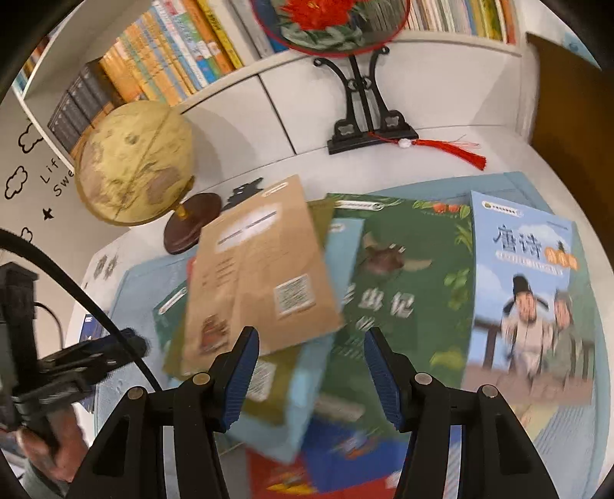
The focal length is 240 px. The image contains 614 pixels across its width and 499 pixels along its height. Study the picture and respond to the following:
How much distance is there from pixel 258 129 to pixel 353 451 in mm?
452

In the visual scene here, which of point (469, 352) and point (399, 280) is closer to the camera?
point (469, 352)

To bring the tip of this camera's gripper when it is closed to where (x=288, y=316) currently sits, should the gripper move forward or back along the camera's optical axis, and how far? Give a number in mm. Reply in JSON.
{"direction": "forward", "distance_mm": 57}

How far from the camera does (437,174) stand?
26.9 centimetres

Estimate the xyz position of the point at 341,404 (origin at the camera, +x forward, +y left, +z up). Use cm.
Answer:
(15.1, -2.3, -9.5)

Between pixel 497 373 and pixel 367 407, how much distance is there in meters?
0.10

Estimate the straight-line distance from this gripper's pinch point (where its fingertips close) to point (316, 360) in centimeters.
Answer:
4.8

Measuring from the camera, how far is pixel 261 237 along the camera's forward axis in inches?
9.94

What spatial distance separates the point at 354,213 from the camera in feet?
0.79

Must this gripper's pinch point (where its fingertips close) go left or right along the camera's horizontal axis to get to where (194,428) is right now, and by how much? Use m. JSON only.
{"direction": "left", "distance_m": 0.034}

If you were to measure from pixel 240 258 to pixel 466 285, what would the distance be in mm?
223

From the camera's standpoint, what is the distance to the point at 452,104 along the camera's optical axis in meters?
0.28

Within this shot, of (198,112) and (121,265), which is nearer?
(198,112)

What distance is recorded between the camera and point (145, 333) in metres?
0.28

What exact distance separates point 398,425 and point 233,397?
58 mm

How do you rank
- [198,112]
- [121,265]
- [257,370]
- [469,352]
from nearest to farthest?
[469,352] → [257,370] → [198,112] → [121,265]

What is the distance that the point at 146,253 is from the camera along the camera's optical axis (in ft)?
1.34

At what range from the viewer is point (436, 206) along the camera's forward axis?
0.22 meters

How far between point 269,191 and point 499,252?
0.920 feet

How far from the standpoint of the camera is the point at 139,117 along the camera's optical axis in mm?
188

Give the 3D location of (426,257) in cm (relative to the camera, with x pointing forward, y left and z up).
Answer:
(19.1, -10.2, 1.3)

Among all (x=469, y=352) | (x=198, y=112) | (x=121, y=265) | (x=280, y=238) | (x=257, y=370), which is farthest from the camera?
(x=121, y=265)

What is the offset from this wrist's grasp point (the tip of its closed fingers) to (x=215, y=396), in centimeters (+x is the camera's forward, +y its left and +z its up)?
(-6.1, 3.3, -0.6)

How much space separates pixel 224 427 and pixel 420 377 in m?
0.07

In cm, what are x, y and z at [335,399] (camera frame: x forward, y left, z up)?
(15.4, -1.8, -9.2)

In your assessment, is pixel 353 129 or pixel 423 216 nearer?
pixel 423 216

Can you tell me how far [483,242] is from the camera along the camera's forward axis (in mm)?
179
